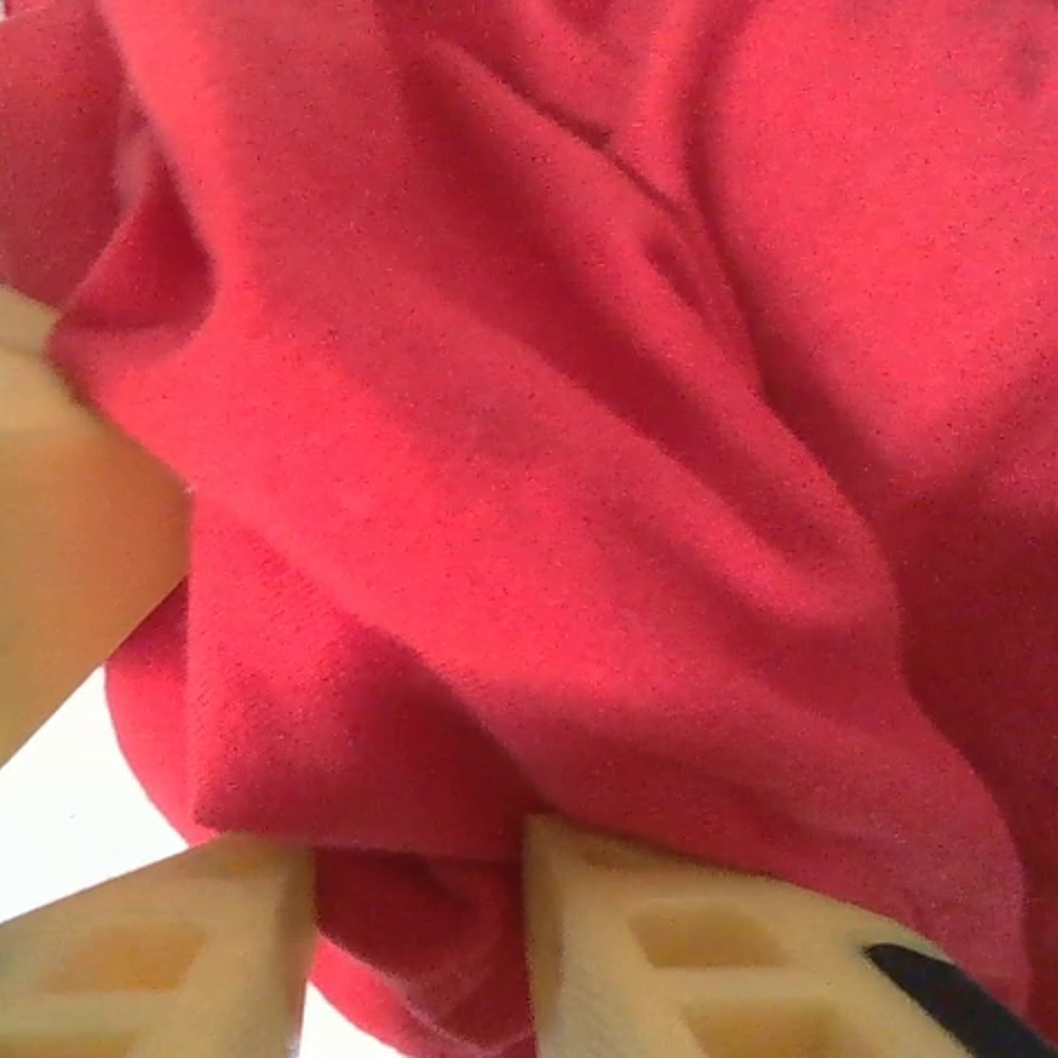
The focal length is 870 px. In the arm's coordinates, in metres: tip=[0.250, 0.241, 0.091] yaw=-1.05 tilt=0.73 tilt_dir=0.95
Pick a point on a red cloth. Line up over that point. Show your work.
Red cloth: at (615, 364)
Going straight down, the gripper lands at: (419, 855)
Offset right in the image ≈ 0.025 m
Offset up in the image ≈ 0.051 m
Image right, in the arm's axes = (cos(yaw), sin(yaw)) = (cos(-1.05), sin(-1.05)) = (0.498, -0.867)
Image up, in the arm's axes = (-sin(yaw), cos(yaw)) = (0.867, 0.498)
Move = offset right × image right + offset up × image up = 0.025 × (0.498, -0.867) + 0.051 × (0.867, 0.498) = (0.057, 0.004) m
Goal = tip + move = (0.250, 0.241) + (0.057, 0.004) = (0.307, 0.245) m
Distance to move = √(0.057² + 0.004²) = 0.057 m
Lined up to begin with (within 0.02 m)? 0.057 ≥ 0.02, so no
